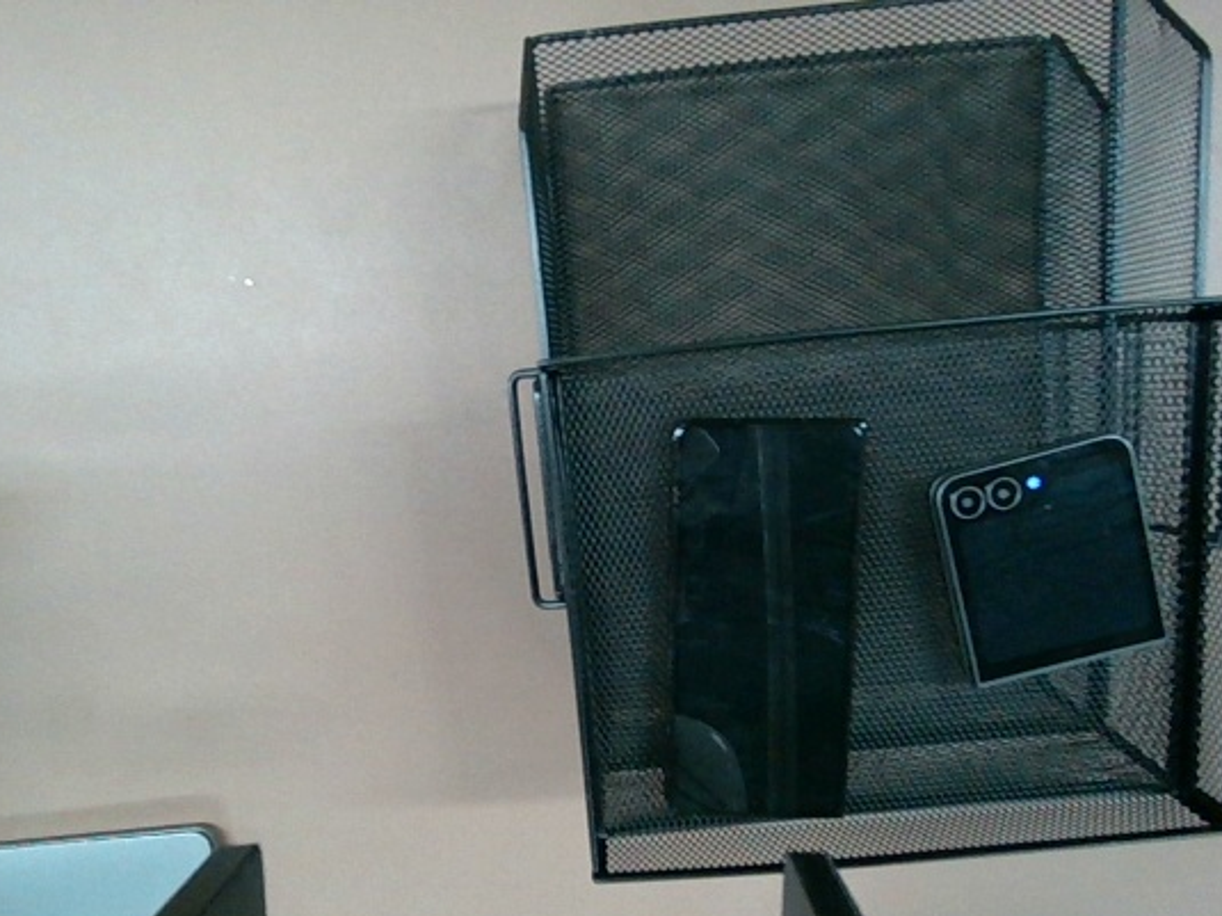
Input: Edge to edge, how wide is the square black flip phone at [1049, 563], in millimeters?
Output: 72mm.
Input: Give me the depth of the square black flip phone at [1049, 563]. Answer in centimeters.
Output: 32.6cm.
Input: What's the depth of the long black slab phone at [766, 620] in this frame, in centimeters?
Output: 33.2cm.
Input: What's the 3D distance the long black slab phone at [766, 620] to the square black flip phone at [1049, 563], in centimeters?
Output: 10.7cm.
